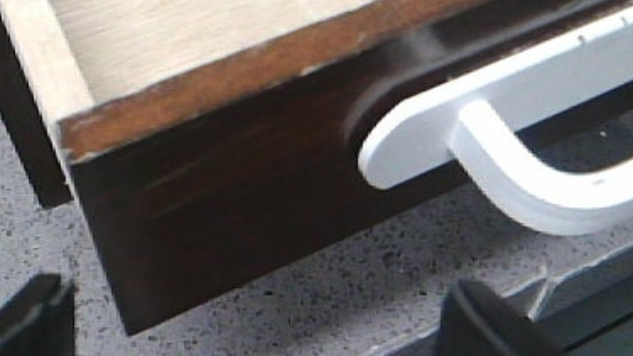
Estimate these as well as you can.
> Is the gripper's left side, from the camera's view, the side facing the white handle at pixel (556, 201)?
no
> From the camera's view, which way would the white handle at pixel (556, 201) have to be slid to move it away from the gripper, right or left?
right
